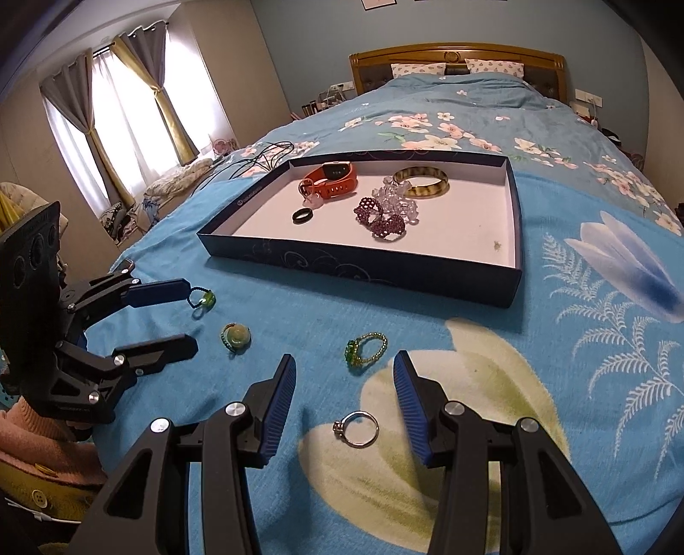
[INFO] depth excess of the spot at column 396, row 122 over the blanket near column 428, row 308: 17.1 inches
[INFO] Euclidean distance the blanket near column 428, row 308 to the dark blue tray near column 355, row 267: 2.1 inches
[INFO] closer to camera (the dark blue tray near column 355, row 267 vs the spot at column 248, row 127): the dark blue tray near column 355, row 267
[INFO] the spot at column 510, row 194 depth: 7.3 inches
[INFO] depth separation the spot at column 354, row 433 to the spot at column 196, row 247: 7.1 inches
